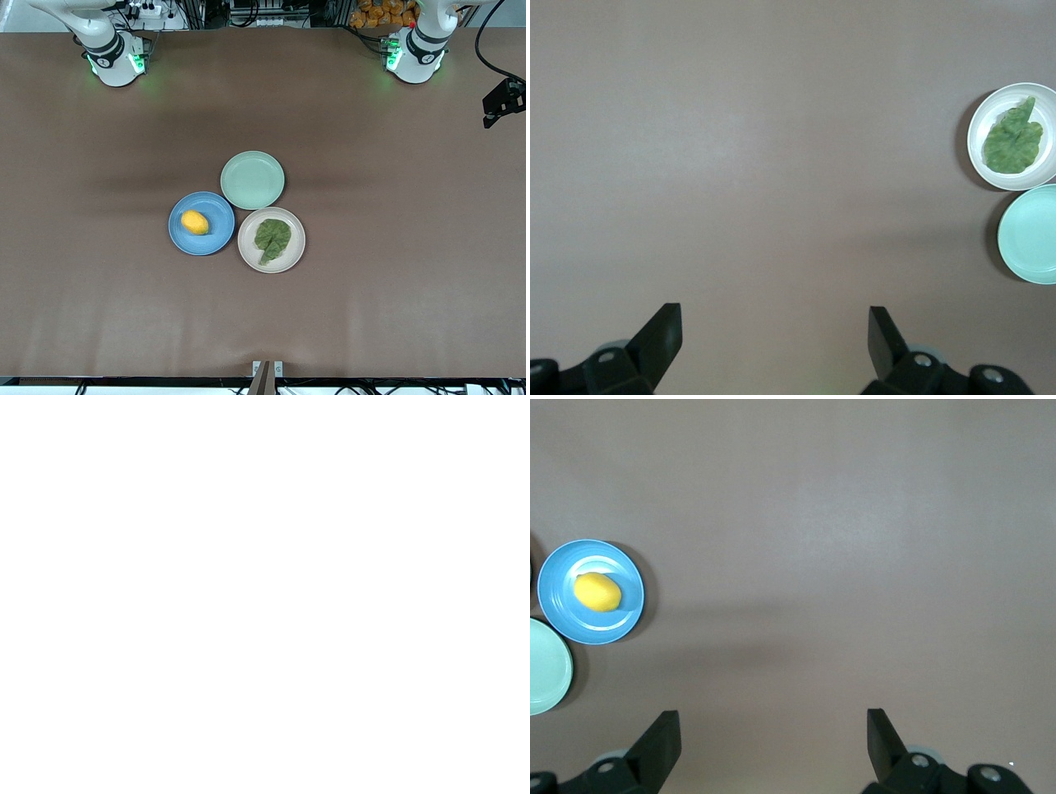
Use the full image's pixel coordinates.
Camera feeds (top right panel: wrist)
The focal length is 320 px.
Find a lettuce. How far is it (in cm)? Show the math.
Location: (1015, 140)
Endpoints: (999, 120), (1036, 157)
Size in pixels = √((1036 - 999)² + (157 - 120)²) = 52 px
Actual size ≈ 10.0 cm
Distance = focal length · actual size / size in pixels = 320 · 10.0 / 52 = 61.5 cm
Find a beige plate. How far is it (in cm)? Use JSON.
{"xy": [980, 131], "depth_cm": 61.0}
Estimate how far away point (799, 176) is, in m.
0.634
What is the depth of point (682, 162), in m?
0.637
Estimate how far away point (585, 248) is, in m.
0.664
